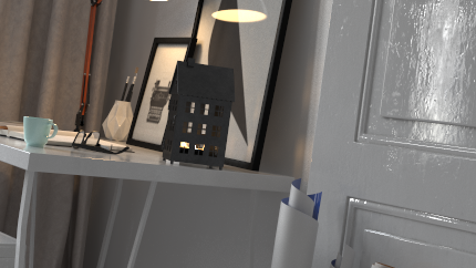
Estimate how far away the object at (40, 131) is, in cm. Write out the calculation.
Edges: (23, 128), (57, 129)
Physical size: about 7.8 cm
Size in the image = sqrt((57 - 23)^2 + (129 - 128)^2) = 34 px
Focal length: about 980 px
Distance = focal length * physical size / size in the image = 980 * 7.8 / 34 = 224.8 cm
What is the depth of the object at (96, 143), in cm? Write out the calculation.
Edges: (73, 138), (129, 148)
Physical size: about 13.5 cm
Size in the image = sqrt((129 - 73)^2 + (148 - 138)^2) = 57 px
Distance = focal length * physical size / size in the image = 980 * 13.5 / 57 = 232.1 cm
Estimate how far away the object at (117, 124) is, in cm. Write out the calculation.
Edges: (123, 100), (113, 141)
Physical size: about 13.7 cm
Size in the image = sqrt((123 - 113)^2 + (141 - 100)^2) = 42 px
Distance = focal length * physical size / size in the image = 980 * 13.7 / 42 = 319.7 cm
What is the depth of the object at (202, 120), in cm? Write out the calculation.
Edges: (208, 65), (193, 164)
Physical size: about 23.7 cm
Size in the image = sqrt((208 - 193)^2 + (164 - 65)^2) = 100 px
Distance = focal length * physical size / size in the image = 980 * 23.7 / 100 = 232.3 cm
